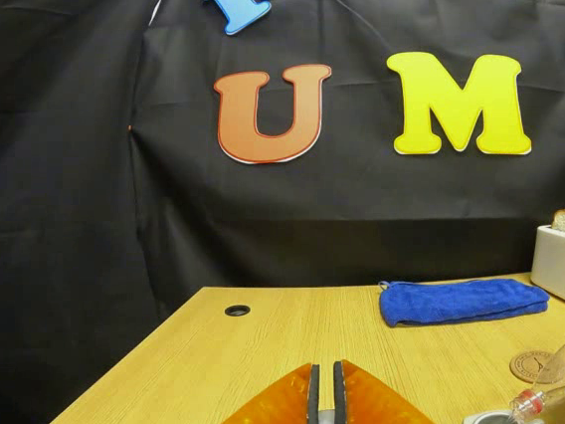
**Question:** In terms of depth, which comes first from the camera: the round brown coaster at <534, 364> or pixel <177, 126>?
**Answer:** round brown coaster at <534, 364>

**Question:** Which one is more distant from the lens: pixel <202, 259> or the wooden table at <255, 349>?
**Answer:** pixel <202, 259>

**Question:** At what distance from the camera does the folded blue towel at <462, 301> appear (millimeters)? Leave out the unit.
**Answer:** 510

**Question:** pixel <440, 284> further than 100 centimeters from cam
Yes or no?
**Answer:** no

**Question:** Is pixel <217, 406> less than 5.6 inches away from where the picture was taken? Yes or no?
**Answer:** no

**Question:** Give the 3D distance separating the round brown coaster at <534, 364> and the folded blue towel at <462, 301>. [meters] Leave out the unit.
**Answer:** 0.222

